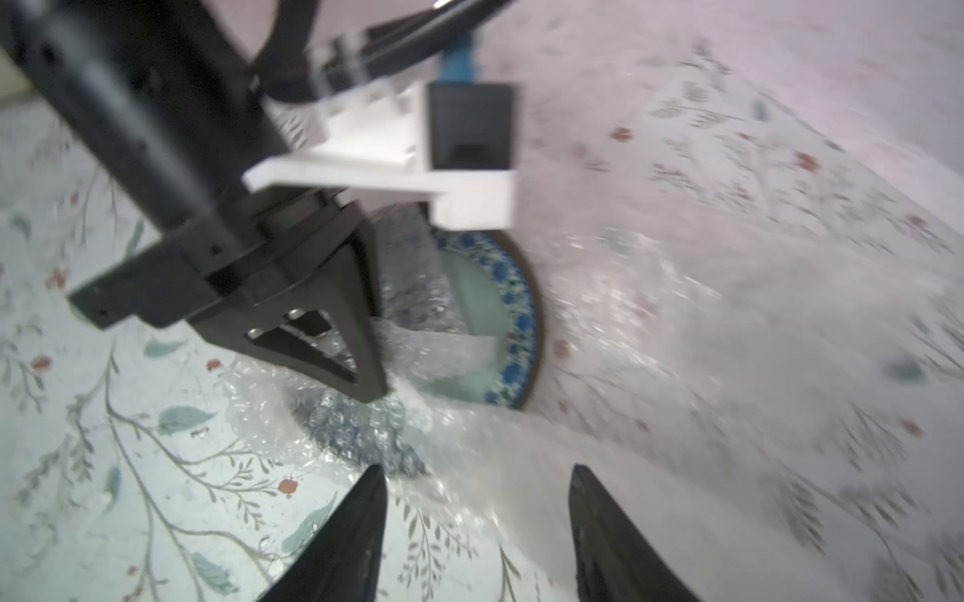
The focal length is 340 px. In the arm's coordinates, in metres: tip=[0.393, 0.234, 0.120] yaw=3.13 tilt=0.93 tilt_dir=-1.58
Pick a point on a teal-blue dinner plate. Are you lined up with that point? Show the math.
Teal-blue dinner plate: at (504, 318)
Where the gripper would land if it went straight down: (481, 483)
Error right in the image ≈ 0.015 m
Error up in the image ≈ 0.088 m
Image right, in the arm's axes = (cos(yaw), sin(yaw)) = (cos(3.13), sin(3.13)) = (-1.000, 0.012)
Image up, in the arm's axes = (-sin(yaw), cos(yaw)) = (-0.012, -1.000)
Move = error right × image right + error up × image up = 0.015 × (-1.000, 0.012) + 0.088 × (-0.012, -1.000) = (-0.016, -0.088) m
Target = tip + move = (0.393, 0.234) + (-0.016, -0.088) = (0.377, 0.146) m
Length of the move = √((-0.016)² + (-0.088)²) = 0.089 m
Lined up (within 0.02 m)? 0.089 ≥ 0.02, so no
